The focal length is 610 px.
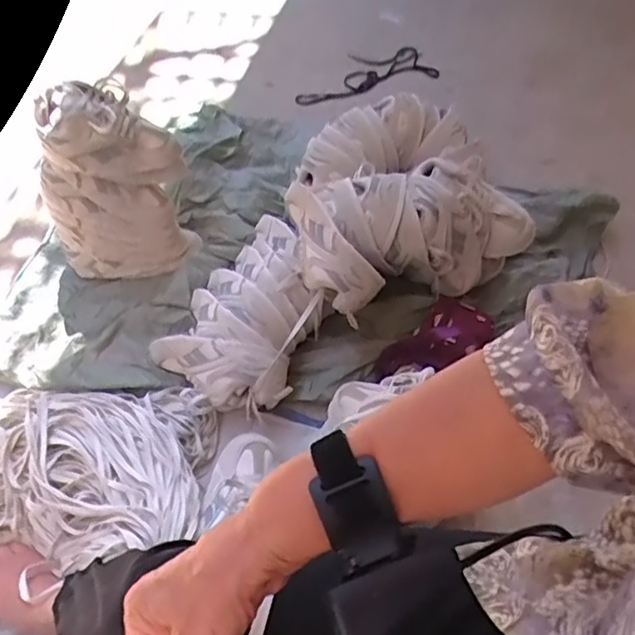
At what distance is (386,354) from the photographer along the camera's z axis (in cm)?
101.0

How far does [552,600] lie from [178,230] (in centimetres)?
95.1

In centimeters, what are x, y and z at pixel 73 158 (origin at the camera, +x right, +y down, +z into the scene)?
(-37.7, -24.6, 94.6)

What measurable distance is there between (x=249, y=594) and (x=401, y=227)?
0.705 m

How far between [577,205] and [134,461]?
38.87 inches

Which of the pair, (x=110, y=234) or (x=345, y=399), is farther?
(x=110, y=234)

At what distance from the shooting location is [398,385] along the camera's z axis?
0.733 meters

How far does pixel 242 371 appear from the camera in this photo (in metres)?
0.855

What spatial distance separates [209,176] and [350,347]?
1.649 feet

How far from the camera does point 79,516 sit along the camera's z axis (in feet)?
2.478

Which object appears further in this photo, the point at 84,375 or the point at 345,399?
the point at 84,375

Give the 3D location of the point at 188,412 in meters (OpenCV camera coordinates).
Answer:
(-0.192, 0.141, 0.909)

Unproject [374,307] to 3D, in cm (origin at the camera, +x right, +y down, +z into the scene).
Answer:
(9.8, -1.8, 105.2)

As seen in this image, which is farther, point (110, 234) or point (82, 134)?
point (110, 234)

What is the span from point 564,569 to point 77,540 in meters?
0.601

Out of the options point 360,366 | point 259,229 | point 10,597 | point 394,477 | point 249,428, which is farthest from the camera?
point 259,229

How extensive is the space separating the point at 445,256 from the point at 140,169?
534 mm

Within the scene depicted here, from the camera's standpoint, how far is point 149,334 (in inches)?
40.16

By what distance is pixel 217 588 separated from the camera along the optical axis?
30.1cm

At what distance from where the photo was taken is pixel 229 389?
2.873 feet

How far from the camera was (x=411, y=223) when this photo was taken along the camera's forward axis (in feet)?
3.075

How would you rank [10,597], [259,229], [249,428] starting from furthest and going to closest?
[259,229]
[249,428]
[10,597]

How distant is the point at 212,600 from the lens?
30.0 cm
